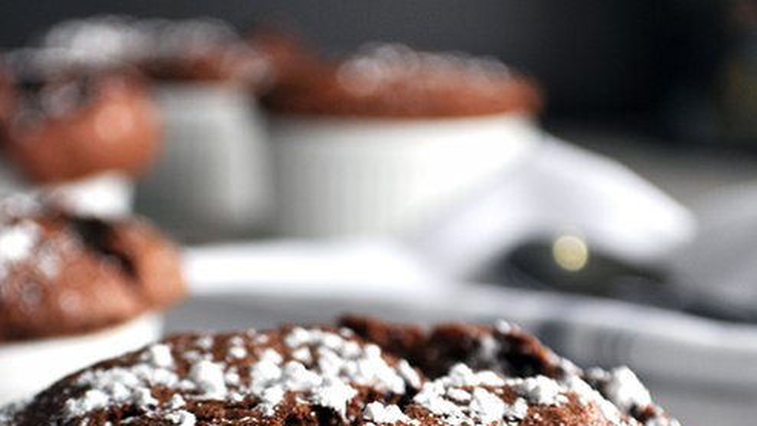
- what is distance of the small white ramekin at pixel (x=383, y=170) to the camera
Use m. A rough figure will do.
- 0.87 metres
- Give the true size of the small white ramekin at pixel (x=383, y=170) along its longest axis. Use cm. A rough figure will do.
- 8 centimetres
